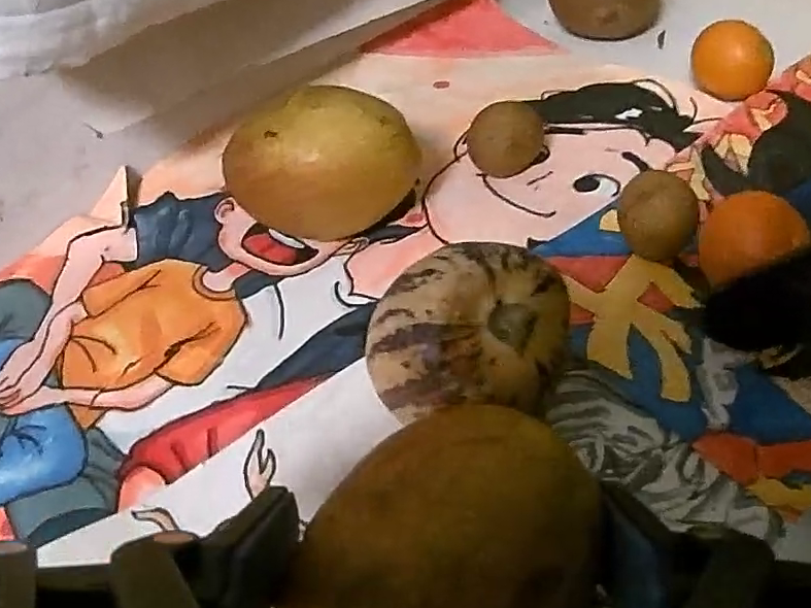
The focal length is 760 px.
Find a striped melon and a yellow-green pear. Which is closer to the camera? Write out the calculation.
Striped melon: at (471, 334), depth ≈ 17.5 cm
Yellow-green pear: at (322, 159), depth ≈ 24.3 cm
Compare the depths: 17.5 < 24.3
Closer: striped melon
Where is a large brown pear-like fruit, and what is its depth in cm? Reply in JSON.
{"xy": [445, 592], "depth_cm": 11.9}
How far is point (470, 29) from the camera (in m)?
0.360
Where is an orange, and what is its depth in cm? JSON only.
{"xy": [754, 236], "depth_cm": 18.7}
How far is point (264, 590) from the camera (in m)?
0.119
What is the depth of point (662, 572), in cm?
10.9
